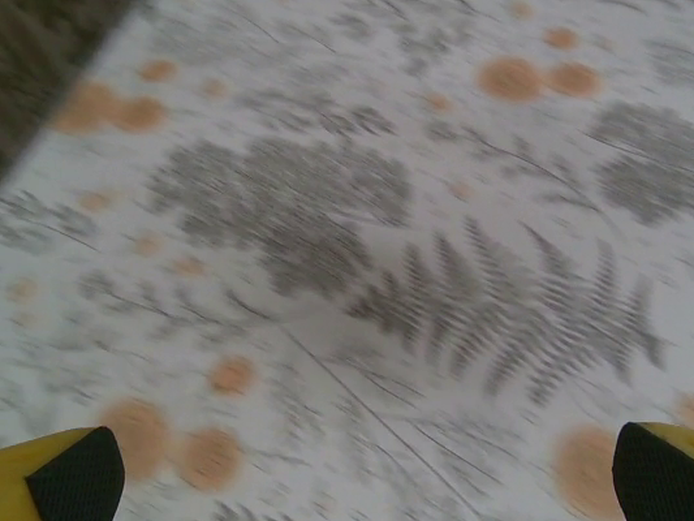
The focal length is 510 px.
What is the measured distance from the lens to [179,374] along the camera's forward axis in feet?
0.829

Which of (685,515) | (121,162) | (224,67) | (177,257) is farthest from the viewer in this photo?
(224,67)

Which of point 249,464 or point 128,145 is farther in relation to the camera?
point 128,145

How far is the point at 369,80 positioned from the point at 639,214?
185mm

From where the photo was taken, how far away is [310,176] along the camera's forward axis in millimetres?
303

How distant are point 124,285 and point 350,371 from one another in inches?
5.20

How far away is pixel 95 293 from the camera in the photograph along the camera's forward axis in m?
0.275

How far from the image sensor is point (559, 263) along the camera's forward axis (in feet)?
0.884

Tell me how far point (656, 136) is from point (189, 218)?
284 mm

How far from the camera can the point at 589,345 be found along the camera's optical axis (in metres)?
0.248

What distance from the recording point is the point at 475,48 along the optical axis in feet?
1.127

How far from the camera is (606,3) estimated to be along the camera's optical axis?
14.08 inches

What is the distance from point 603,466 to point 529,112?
0.208 meters

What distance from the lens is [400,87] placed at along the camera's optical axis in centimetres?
33.1

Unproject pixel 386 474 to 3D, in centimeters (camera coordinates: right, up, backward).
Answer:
(1.8, -9.7, -22.7)

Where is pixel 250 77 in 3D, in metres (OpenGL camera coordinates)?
(-0.065, 0.123, -0.342)

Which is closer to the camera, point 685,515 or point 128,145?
point 685,515

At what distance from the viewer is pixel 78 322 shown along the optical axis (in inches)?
10.55

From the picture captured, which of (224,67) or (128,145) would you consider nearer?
(128,145)

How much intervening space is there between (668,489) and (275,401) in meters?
0.191

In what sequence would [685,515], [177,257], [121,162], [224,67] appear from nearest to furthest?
[685,515] → [177,257] → [121,162] → [224,67]

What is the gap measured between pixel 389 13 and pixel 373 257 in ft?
0.644

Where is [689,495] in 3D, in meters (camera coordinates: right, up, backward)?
(0.049, -0.034, -0.071)
